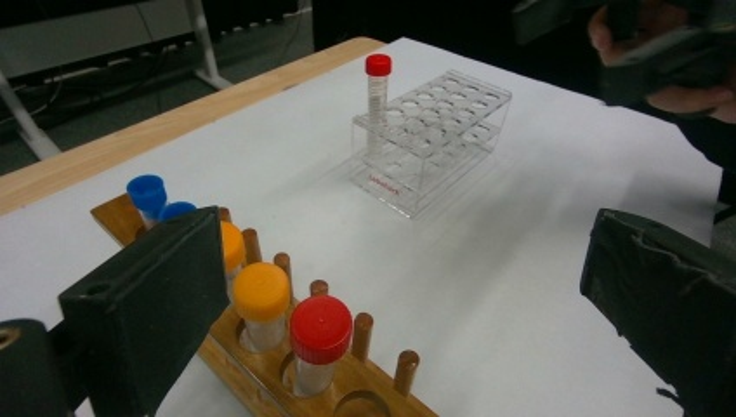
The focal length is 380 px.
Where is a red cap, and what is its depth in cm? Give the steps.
Pixel: (320, 325)
Endpoints: (321, 296), (321, 364)
Apparent span = 364 − 296 = 68 px
True span ≈ 2.2 cm
Distance from the camera = focal length × true span ÷ apparent span = 380 × 2.2 ÷ 68 = 12.3 cm
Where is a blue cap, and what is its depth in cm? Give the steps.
Pixel: (146, 191)
Endpoints: (146, 174), (146, 211)
Apparent span = 211 − 174 = 37 px
True span ≈ 1.9 cm
Distance from the camera = focal length × true span ÷ apparent span = 380 × 1.9 ÷ 37 = 19.5 cm
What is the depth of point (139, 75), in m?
1.850
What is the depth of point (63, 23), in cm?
134.2
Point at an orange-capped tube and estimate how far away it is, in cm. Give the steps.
Pixel: (261, 292)
Endpoints: (235, 307), (287, 307)
Apparent span = 287 − 235 = 52 px
True span ≈ 1.9 cm
Distance from the camera = focal length × true span ÷ apparent span = 380 × 1.9 ÷ 52 = 13.9 cm
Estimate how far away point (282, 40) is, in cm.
225.7
